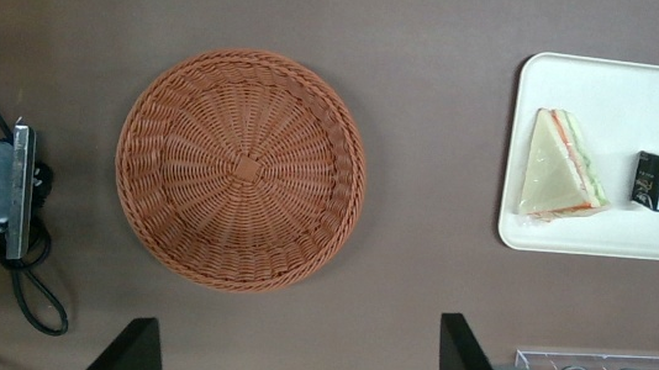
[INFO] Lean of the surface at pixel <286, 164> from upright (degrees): 89
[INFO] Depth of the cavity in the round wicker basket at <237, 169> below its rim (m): 0.049
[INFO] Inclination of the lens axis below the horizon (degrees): 79
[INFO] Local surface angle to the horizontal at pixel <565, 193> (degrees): 79
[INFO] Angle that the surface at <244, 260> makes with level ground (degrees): 48
